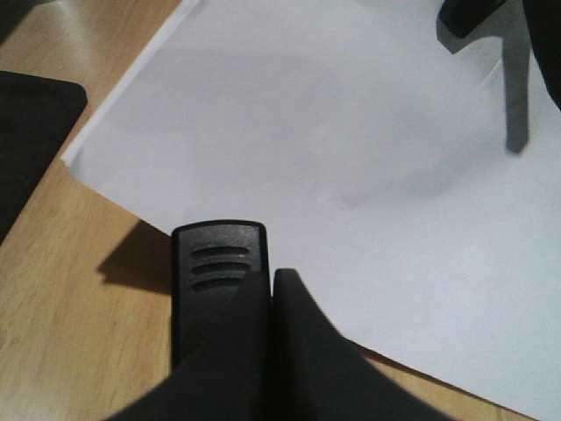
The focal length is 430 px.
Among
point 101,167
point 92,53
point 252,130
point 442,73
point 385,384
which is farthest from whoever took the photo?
point 92,53

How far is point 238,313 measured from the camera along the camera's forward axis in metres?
0.091

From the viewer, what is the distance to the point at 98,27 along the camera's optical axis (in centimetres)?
38.0

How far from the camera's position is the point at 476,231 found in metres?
0.241

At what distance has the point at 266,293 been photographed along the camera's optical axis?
0.102 m

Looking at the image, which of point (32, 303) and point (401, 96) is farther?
point (401, 96)

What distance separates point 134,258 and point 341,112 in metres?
0.137

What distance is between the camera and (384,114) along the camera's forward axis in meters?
0.242

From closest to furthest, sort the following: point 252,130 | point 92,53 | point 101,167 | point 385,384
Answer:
point 385,384 → point 101,167 → point 252,130 → point 92,53

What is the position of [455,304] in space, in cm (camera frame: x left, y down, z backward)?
(-9.3, 5.7, -22.1)

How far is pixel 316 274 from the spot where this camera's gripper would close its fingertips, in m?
0.108

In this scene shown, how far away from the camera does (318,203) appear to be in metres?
0.232

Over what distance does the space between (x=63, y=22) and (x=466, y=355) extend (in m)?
0.399

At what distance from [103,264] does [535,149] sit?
0.255 metres

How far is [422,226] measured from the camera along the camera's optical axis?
238 mm

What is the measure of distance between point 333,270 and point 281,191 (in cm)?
4.9

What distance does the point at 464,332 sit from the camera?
0.702 ft

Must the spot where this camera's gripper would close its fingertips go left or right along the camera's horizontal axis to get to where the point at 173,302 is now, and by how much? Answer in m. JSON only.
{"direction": "left", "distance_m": 0.032}

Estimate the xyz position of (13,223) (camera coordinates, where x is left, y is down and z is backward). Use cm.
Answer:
(14.6, 1.7, -24.8)

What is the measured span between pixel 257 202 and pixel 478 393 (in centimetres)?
13.6

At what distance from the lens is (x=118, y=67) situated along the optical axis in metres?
0.346

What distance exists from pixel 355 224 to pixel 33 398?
0.173 meters

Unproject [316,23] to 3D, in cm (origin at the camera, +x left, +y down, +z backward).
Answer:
(-2.5, -9.1, -23.4)

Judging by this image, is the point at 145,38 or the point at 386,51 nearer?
the point at 386,51

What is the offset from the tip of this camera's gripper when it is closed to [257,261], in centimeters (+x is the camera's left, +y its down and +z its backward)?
(0.5, -0.7, -2.3)

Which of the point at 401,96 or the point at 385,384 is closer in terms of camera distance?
the point at 385,384

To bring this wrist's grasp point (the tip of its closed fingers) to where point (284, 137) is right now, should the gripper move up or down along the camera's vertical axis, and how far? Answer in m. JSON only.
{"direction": "up", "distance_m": 0.060}
